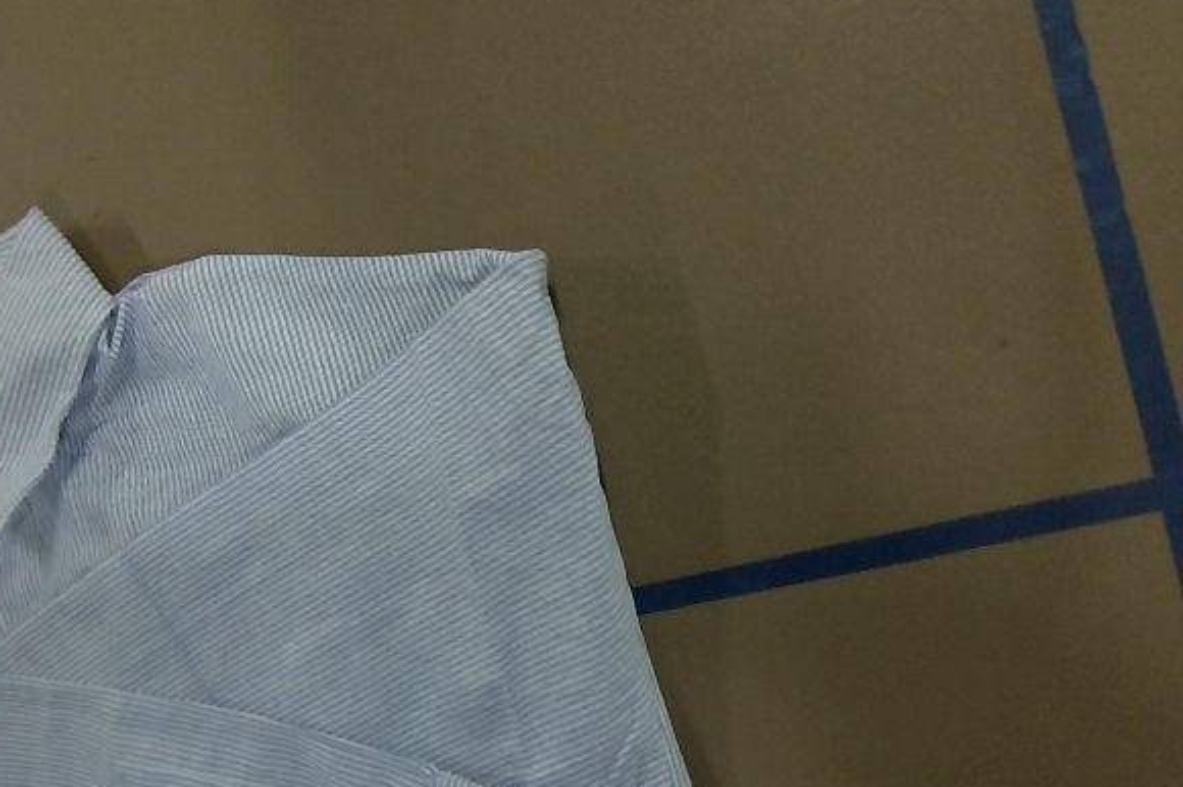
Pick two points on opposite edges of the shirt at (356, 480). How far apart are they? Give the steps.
Actual size ≈ 17.7 cm
Endpoints: (277, 723), (431, 252)
Size in pixels = √((431 - 277)² + (723 - 252)²) = 496 px
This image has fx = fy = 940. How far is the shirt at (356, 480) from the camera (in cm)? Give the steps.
Depth = focal length × actual size / size in pixels = 940 × 17.7 / 496 = 33.5 cm
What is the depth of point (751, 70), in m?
0.284
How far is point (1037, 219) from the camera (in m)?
0.267
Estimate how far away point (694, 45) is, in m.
0.288
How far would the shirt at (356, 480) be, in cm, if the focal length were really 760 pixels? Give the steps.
Depth = focal length × actual size / size in pixels = 760 × 17.7 / 496 = 27.1 cm
